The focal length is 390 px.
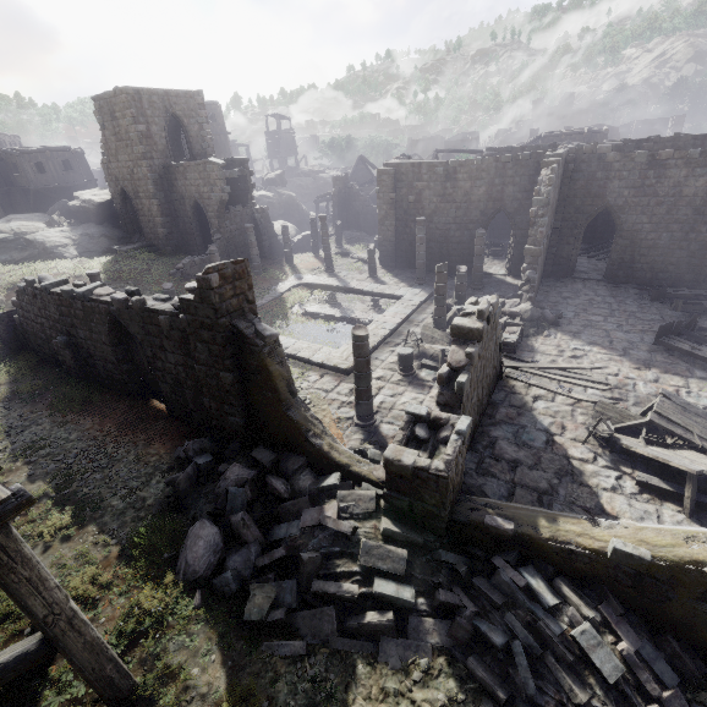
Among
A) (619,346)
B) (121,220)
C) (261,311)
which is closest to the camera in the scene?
(619,346)

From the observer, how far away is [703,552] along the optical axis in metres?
6.35

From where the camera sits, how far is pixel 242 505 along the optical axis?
911cm

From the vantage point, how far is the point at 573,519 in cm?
760

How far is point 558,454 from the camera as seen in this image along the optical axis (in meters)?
11.1

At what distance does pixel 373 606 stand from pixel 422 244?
20066 mm

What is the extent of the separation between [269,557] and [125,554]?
3254 millimetres

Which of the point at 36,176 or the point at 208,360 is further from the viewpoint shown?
the point at 36,176

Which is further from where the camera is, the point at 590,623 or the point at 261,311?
the point at 261,311

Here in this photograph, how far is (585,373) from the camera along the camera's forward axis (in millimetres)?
14376

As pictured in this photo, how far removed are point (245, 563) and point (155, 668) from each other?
6.87ft

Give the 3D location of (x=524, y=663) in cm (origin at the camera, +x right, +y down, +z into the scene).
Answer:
(270, 492, 637)

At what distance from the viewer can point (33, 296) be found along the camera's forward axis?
47.2 ft

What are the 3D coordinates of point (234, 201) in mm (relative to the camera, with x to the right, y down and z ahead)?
(-8972, -11452, 28967)

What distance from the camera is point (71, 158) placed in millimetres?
35260

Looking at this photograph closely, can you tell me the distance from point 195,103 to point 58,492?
28354mm

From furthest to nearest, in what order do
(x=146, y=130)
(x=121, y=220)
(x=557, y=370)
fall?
1. (x=121, y=220)
2. (x=146, y=130)
3. (x=557, y=370)

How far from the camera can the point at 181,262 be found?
80.8ft

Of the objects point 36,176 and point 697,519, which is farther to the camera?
point 36,176

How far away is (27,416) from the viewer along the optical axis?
1310 centimetres

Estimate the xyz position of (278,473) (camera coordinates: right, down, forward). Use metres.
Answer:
(-1.92, 3.06, 9.97)

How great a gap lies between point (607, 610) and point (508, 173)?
71.1 ft

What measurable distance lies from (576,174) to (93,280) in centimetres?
2458
